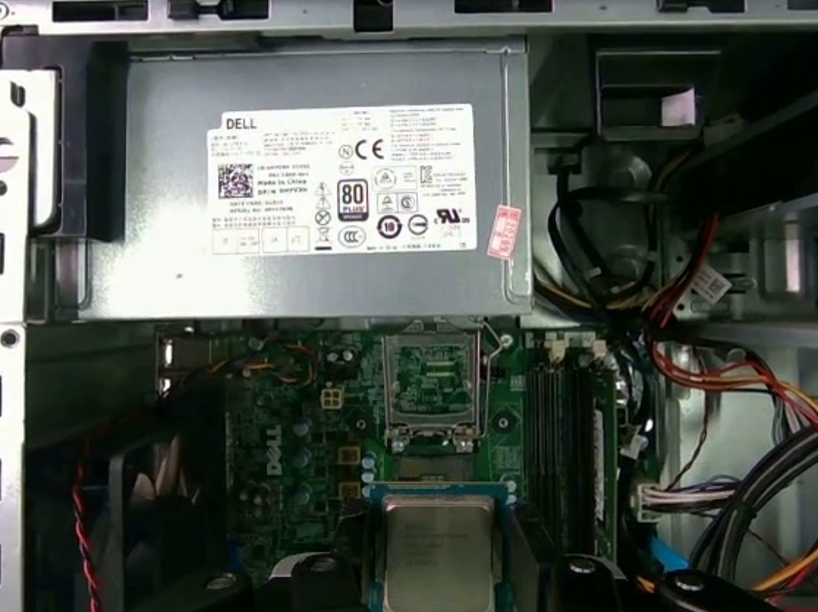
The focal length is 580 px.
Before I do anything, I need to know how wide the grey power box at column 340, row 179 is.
7.7 centimeters, roughly.
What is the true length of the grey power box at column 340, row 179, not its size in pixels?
Best guess, 11.6 centimeters.
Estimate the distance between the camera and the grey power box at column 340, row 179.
That's 16.7 centimeters.
